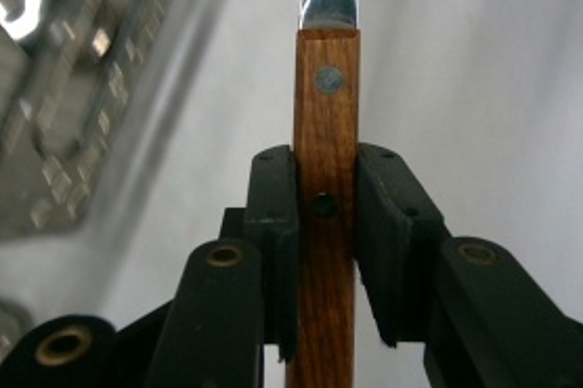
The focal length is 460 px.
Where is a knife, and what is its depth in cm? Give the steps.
Position in the image: (326, 76)
Endpoints: (295, 150), (356, 152)
Size in pixels = sqrt((356 - 295)**2 + (152 - 150)**2) = 61 px
True size ~ 1.1 cm
Depth = focal length * true size / size in pixels = 460 * 1.1 / 61 = 8.3 cm
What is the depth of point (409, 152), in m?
0.198
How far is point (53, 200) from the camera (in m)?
0.162
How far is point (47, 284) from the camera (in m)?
0.188
